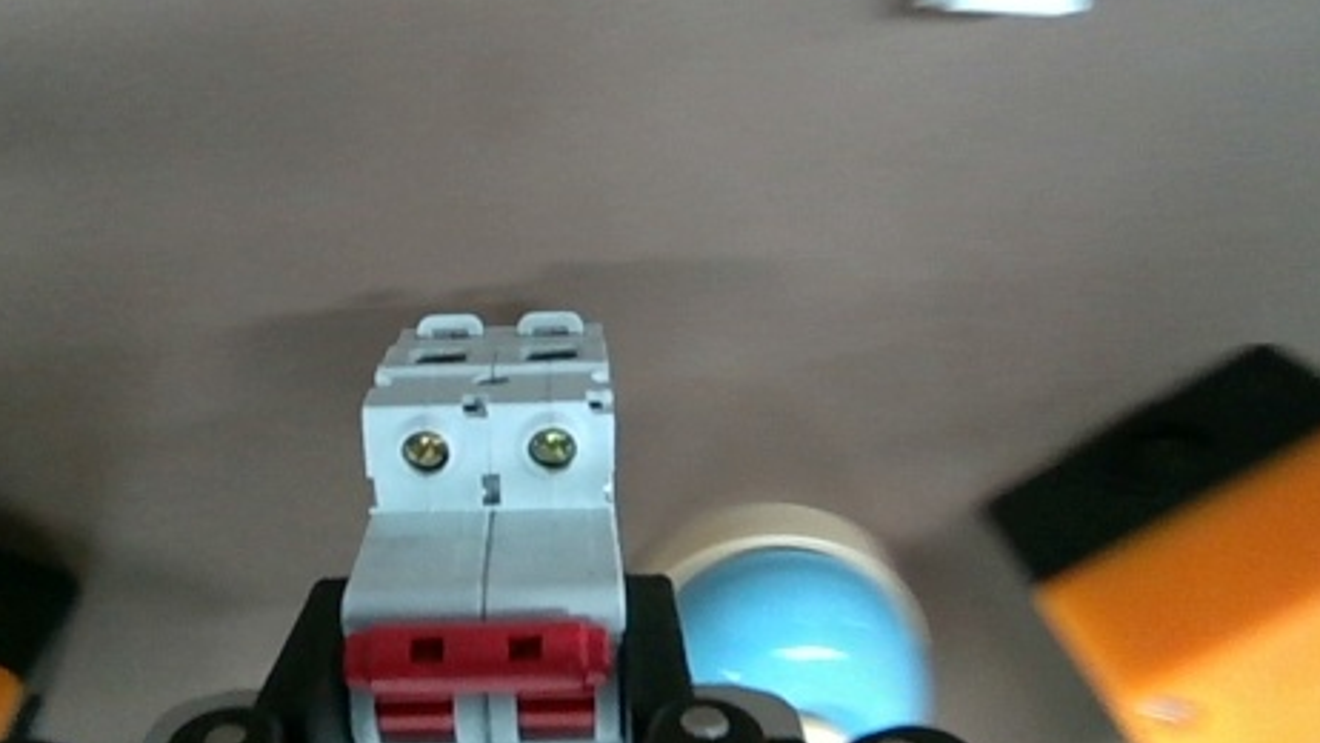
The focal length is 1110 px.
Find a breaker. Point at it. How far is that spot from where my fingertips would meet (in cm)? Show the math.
Where the fingertips would meet: at (491, 635), depth ≈ 16.4 cm
Breaker: at (487, 601), depth ≈ 13.8 cm
Ahead = object depth − fingertip depth = 13.8 − 16.4 = -2.6 cm
Right of the fingertips ≈ 0.1 cm
Down from the fingertips ≈ -1.4 cm
Distance = √(ahead² + right² + down²) = √((-2.6)² + 0.1² + (-1.4)²) = 3.0 cm
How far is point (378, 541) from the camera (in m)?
0.149
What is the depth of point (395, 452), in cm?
15.4
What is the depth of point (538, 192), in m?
0.213
